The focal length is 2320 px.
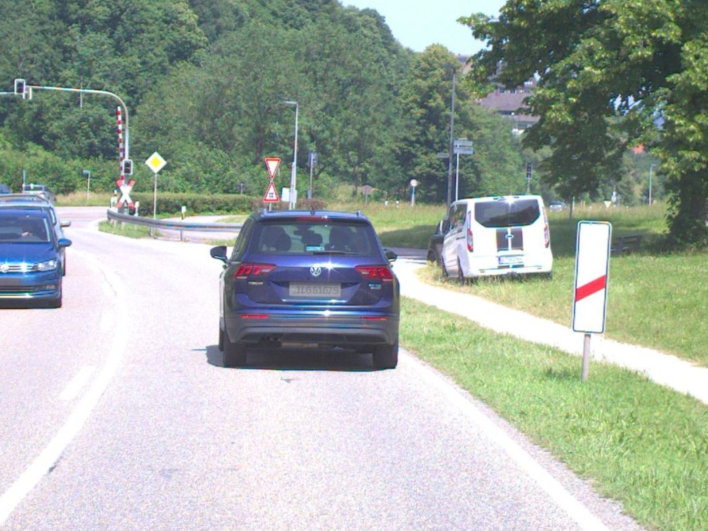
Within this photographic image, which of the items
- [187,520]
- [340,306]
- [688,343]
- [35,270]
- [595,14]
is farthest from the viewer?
[595,14]

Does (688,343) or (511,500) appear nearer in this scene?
(511,500)

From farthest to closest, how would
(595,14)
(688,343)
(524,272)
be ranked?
(595,14) → (524,272) → (688,343)

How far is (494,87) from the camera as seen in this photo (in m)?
64.1

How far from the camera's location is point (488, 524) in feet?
39.5

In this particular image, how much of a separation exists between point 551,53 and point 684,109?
4.97 metres

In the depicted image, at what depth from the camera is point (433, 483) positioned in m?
13.9

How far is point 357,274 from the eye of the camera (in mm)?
22713

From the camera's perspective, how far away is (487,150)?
261 ft

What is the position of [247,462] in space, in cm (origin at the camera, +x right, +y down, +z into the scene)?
(-68, 125, 1480)

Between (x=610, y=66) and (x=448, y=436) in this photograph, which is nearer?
(x=448, y=436)

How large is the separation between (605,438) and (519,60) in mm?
48152

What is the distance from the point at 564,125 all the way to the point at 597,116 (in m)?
0.92

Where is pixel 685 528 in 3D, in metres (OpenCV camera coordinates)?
(1.67, 1.31, 11.68)

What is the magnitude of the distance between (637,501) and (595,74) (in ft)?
162

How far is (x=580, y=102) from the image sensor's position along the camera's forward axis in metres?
61.7

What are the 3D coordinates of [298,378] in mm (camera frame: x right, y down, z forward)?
(-542, 1093, 22614)

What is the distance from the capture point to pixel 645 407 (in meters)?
19.0

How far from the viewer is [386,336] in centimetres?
2273

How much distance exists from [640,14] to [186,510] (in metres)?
48.3

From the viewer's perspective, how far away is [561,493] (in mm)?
13386

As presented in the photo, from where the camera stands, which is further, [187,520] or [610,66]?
[610,66]

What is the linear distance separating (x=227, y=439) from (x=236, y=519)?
4.37 meters
